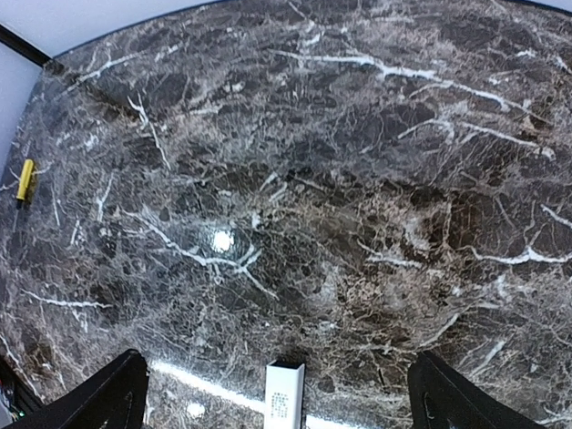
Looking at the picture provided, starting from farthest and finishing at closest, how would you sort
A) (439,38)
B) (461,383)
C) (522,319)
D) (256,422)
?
(439,38)
(256,422)
(522,319)
(461,383)

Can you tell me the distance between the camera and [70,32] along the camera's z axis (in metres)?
0.511

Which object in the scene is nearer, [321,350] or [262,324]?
[321,350]

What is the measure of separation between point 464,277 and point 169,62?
453mm

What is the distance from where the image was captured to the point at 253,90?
0.338 metres

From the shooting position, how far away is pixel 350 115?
297 mm

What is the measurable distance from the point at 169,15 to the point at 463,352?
24.15 inches

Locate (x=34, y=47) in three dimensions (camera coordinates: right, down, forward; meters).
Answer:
(-0.666, -0.445, 0.556)

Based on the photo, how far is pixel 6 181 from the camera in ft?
1.694

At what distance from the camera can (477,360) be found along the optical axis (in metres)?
0.215

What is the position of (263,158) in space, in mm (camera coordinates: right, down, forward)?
(-23, -57, 315)

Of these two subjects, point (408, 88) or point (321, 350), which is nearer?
point (321, 350)

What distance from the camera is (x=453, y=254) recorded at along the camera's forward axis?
24.2cm

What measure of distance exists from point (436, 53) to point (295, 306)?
0.988 feet

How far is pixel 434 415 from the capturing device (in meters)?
0.078

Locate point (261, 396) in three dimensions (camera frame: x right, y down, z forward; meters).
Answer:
(-0.022, 0.174, 0.264)

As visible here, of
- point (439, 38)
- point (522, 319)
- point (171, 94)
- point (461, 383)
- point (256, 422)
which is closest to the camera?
point (461, 383)

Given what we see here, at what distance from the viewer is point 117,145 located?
393mm

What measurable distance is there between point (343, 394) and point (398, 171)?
0.681 ft

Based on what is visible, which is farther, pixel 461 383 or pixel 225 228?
pixel 225 228

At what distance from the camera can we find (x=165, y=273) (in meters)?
0.323

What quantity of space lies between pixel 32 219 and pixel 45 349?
0.233 metres

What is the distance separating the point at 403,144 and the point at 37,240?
1.872 ft
